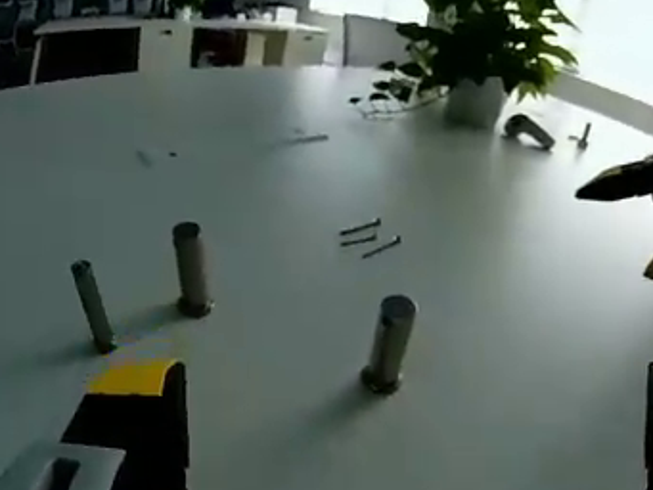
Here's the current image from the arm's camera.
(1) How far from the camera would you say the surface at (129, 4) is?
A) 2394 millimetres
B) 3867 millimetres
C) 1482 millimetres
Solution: B
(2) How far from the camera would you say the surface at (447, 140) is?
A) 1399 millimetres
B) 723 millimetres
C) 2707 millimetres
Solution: B
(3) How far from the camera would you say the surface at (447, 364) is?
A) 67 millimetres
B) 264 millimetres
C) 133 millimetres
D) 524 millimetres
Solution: B
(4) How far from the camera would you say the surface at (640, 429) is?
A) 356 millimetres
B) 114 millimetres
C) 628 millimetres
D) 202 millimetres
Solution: D
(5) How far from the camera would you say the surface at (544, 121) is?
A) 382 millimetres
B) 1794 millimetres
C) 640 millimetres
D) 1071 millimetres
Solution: D
